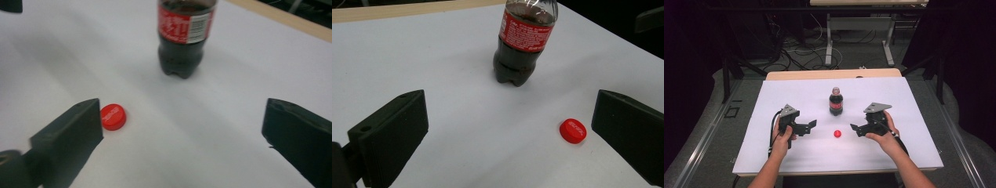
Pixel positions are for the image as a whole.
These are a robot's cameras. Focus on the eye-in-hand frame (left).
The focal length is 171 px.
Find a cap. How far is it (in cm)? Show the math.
Pixel: (112, 116)
Opposite edges: (111, 104), (116, 130)
Apparent size = sqrt((116 - 111)^2 + (130 - 104)^2) = 26 px
True size ≈ 2.9 cm
Distance = focal length * true size / apparent size = 171 * 2.9 / 26 = 19.1 cm
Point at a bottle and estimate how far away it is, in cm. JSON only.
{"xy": [184, 38], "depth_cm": 18.1}
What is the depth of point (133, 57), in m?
0.26
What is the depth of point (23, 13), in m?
0.33
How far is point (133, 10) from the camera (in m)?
0.34
